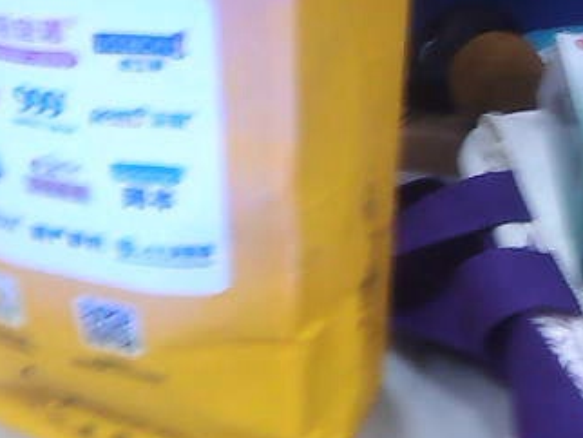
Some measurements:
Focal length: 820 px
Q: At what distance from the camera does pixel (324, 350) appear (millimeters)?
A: 252 millimeters
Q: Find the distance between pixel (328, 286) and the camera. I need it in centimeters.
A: 24.0 centimeters
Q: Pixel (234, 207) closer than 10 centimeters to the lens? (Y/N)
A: N
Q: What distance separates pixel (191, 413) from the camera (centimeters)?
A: 26.3 centimeters
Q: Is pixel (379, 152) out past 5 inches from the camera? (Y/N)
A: Y
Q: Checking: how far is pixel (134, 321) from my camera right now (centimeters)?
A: 23.8 centimeters
